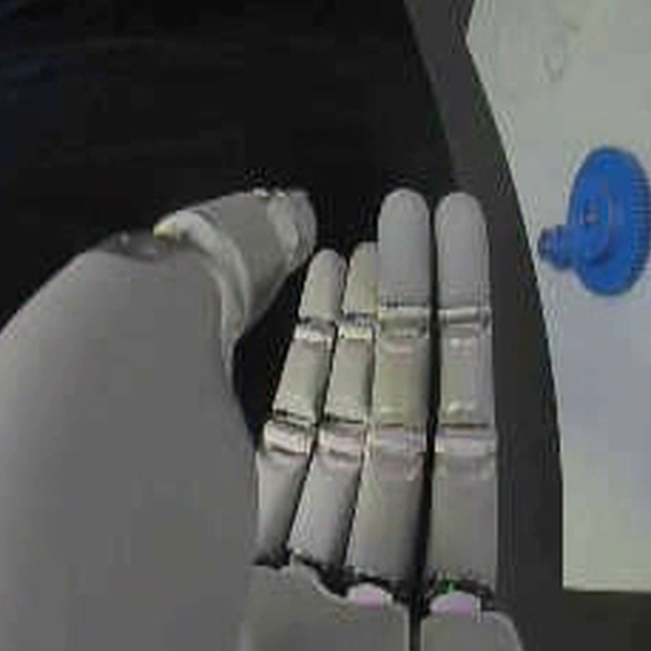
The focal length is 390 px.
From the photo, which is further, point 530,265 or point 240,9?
point 240,9

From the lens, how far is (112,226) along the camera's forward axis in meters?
0.74

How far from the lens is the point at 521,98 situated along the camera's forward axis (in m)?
0.28

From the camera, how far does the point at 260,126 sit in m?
0.84

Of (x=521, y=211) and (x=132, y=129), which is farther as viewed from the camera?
(x=132, y=129)

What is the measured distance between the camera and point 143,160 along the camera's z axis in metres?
0.81

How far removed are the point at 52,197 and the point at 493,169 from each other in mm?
951

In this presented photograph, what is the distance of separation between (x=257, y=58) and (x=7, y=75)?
38.51 inches

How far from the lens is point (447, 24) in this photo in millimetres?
417

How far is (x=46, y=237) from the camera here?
29.15 inches

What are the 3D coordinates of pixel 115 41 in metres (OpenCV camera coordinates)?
(-0.613, -0.745, 0.966)

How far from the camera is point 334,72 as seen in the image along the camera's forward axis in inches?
35.53

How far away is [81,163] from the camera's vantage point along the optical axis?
812 mm

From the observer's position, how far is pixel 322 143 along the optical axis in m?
0.83

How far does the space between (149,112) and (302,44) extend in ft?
1.42

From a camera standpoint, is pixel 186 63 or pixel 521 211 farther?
pixel 186 63

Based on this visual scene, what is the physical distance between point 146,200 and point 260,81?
38.0 cm

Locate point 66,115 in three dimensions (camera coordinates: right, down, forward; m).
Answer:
(-0.712, -0.510, 0.871)

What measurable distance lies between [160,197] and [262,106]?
0.30m

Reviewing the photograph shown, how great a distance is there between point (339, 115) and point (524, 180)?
0.65 meters

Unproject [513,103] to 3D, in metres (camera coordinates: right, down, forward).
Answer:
(0.167, -0.146, 0.300)
